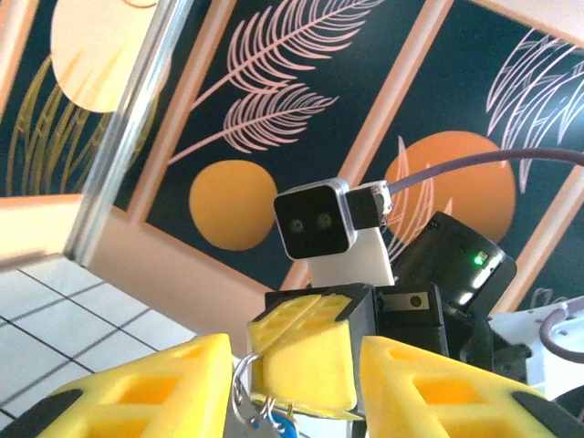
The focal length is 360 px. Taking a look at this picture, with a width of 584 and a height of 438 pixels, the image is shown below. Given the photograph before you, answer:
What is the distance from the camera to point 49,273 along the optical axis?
0.611 m

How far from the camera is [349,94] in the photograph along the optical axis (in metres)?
0.645

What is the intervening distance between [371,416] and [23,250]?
0.729m

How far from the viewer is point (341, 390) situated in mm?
136

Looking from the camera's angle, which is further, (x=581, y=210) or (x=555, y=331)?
(x=581, y=210)

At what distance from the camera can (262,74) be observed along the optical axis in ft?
2.177

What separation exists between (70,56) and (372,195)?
547 mm

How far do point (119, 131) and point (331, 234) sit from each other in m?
0.623

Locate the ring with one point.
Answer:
(239, 383)

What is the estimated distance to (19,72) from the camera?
1.544 ft

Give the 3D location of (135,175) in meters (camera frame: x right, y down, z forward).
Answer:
(-0.312, -0.091, 0.724)

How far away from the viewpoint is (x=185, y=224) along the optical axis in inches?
28.37

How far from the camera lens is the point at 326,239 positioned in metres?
0.209

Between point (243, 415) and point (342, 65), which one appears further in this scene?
point (342, 65)

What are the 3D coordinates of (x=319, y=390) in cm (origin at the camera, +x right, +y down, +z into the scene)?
(1.1, 6.3, 13.4)

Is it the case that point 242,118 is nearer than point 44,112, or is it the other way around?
point 44,112

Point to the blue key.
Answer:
(286,423)

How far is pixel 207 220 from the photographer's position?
0.713 metres

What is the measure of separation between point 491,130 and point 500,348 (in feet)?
1.516
